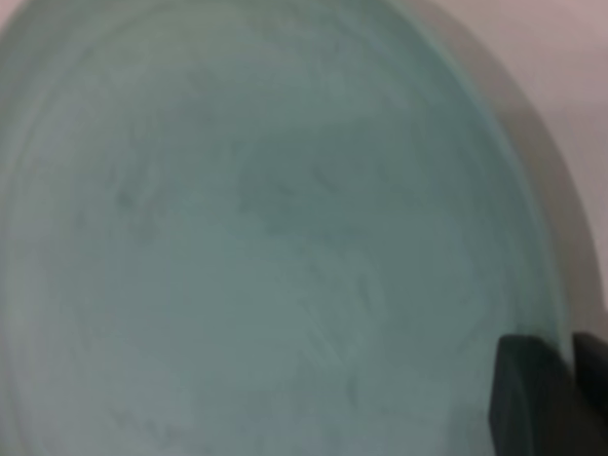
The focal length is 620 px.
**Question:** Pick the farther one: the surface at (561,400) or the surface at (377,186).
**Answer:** the surface at (377,186)

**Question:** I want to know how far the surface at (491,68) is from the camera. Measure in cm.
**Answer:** Roughly 14.3 centimetres from the viewpoint.

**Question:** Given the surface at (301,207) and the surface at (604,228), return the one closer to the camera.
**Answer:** Should be the surface at (604,228).

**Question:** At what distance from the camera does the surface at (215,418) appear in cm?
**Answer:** Around 17.4 centimetres.

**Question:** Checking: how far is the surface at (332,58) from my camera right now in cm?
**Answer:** It's 15.3 centimetres away.

